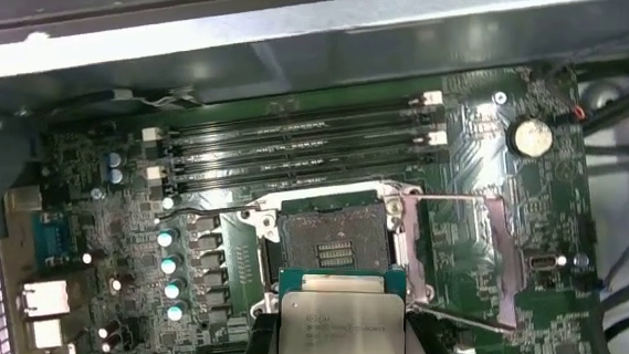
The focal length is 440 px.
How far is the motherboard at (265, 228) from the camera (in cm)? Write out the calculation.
Physical size ≈ 31.1 cm
Edges: (35, 234), (590, 221)
Apparent size = √((590 − 35)² + (234 − 221)²) = 555 px
Depth = focal length × physical size / apparent size = 440 × 31.1 / 555 = 24.7 cm
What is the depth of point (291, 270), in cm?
15.6
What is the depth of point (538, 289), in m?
0.246
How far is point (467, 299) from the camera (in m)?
0.248
